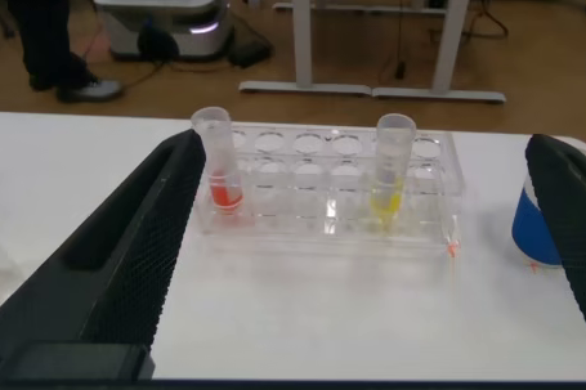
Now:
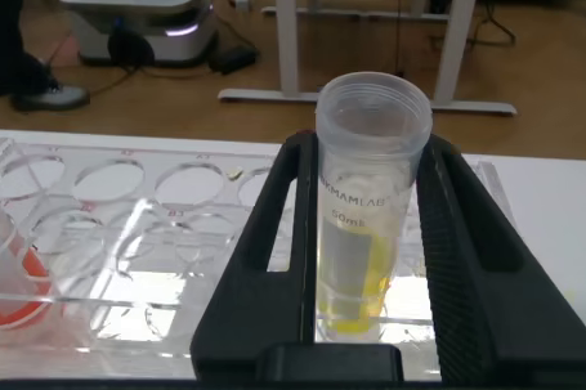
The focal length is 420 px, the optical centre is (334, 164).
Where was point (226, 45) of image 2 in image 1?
[242, 40]
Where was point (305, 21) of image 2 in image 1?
[314, 16]
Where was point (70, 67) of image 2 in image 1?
[103, 62]
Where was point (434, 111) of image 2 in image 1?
[430, 101]
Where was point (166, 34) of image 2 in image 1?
[190, 31]
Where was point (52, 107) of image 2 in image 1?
[92, 99]
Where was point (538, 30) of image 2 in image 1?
[530, 23]
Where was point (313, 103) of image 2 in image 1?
[324, 94]
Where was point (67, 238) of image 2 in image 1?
[248, 167]
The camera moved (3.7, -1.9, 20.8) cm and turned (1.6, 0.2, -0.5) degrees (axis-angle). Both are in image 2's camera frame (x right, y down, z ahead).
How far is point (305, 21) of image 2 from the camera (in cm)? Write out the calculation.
Match in image 1: (314, 16)
Lens distortion: small
Without the rotation = (314, 16) rotated by (-1.6, -0.2, 0.5) degrees = (314, 29)
Disparity in x = 314 − 305 = 9 px, too small to triangulate
Estimated depth ≈ 234.4 cm
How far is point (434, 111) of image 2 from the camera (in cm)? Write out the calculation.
Match in image 1: (430, 101)
Lens distortion: small
Without the rotation = (430, 101) rotated by (-1.6, -0.2, 0.5) degrees = (429, 114)
Disparity in x = 429 − 434 = -5 px, too small to triangulate
Estimated depth ≈ 166.7 cm
